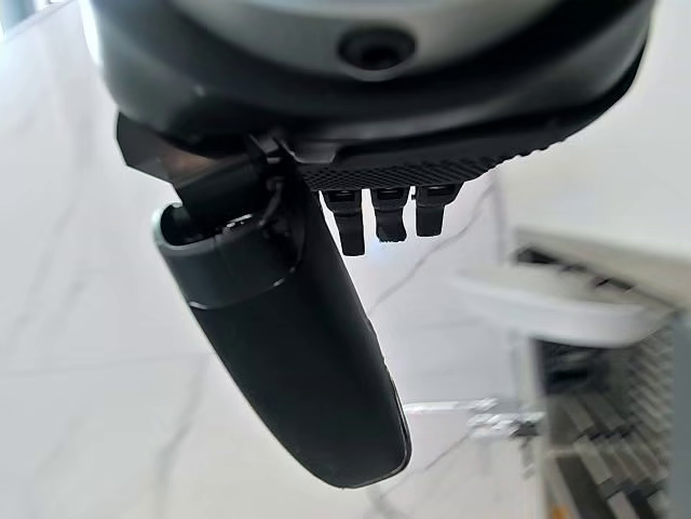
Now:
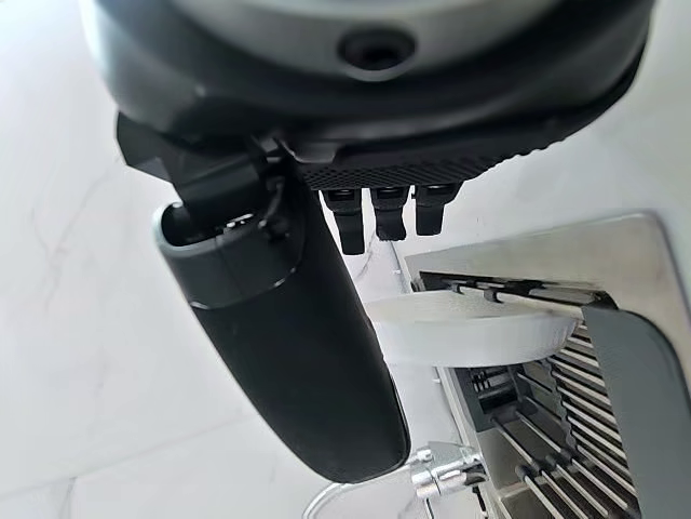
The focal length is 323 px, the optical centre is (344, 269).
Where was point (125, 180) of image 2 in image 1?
hidden
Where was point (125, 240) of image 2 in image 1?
hidden
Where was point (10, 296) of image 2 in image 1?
hidden
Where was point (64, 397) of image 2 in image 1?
hidden
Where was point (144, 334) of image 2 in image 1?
hidden
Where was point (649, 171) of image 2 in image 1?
out of view
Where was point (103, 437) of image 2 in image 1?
hidden
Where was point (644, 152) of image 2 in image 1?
out of view
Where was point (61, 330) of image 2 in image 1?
hidden
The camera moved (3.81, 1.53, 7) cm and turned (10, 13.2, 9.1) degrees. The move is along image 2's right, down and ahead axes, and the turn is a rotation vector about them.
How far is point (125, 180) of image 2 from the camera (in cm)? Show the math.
In image 1: hidden, so can't triangulate
Depth by eye ≈ 55.9 cm
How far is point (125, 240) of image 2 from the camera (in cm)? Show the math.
In image 1: hidden, so can't triangulate
Depth by eye ≈ 56.3 cm
